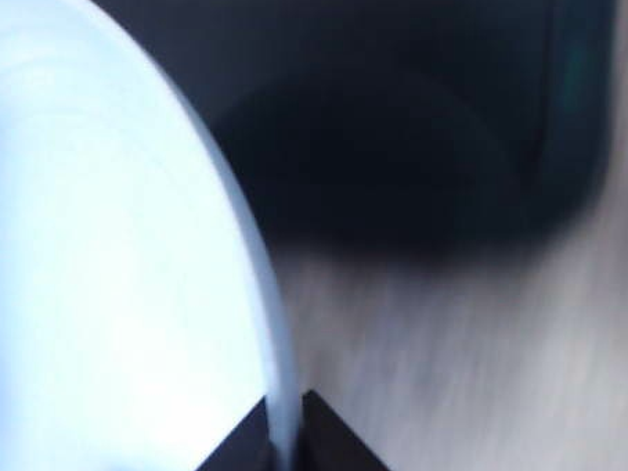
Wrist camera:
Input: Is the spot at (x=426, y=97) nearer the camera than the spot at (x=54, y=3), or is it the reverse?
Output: spot at (x=54, y=3)
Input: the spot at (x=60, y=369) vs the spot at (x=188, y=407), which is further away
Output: spot at (x=60, y=369)
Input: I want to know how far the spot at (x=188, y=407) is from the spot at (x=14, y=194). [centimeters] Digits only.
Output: 8.4
